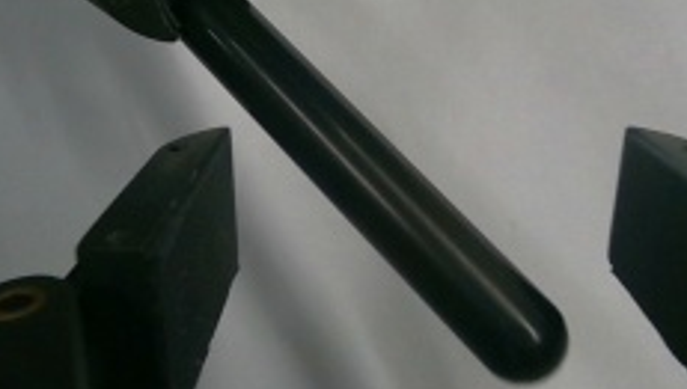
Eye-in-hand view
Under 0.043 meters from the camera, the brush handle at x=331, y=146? no
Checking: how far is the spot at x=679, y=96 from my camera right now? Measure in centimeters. It's about 17 centimeters away.
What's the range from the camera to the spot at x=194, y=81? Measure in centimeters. 16 centimeters.
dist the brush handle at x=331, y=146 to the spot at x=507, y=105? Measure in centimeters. Somewhere around 9 centimeters.
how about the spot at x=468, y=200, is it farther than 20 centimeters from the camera no
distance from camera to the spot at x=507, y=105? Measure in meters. Close to 0.17 meters.
